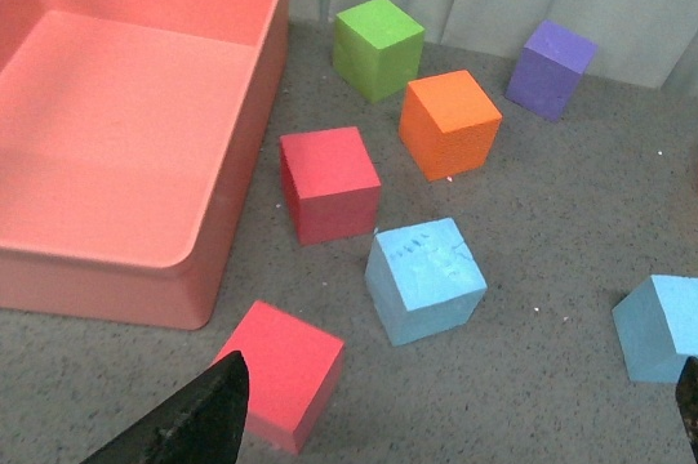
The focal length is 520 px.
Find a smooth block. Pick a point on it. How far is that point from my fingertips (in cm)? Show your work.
Where the fingertips would meet: at (464, 373), depth ≈ 10.2 cm
Smooth block: at (426, 281), depth ≈ 33.3 cm
Forward = object depth - fingertip depth = 33.3 - 10.2 = 23.1 cm
Right of the fingertips ≈ -0.1 cm
Down from the fingertips ≈ -1.7 cm
Straight-line distance = √(forward² + right² + down²) = √(23.1² + (-0.1)² + (-1.7)²) = 23.2 cm
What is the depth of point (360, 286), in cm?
39.1
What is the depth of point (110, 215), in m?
0.385
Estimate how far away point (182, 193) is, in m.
0.406
